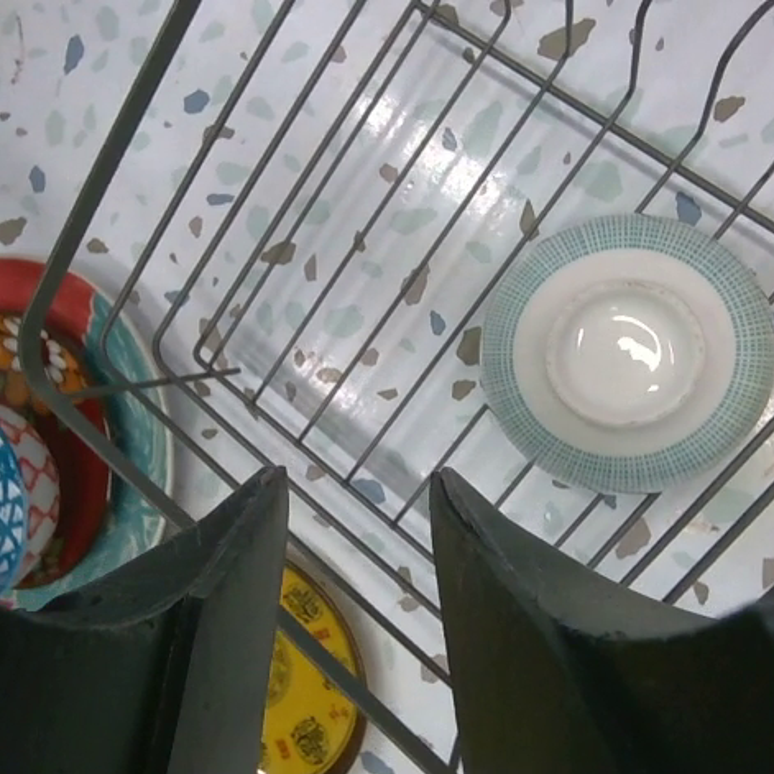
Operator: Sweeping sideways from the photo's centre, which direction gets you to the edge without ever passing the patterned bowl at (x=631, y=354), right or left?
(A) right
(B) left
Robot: (B)
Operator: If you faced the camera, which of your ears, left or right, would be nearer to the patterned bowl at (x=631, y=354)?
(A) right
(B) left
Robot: (B)
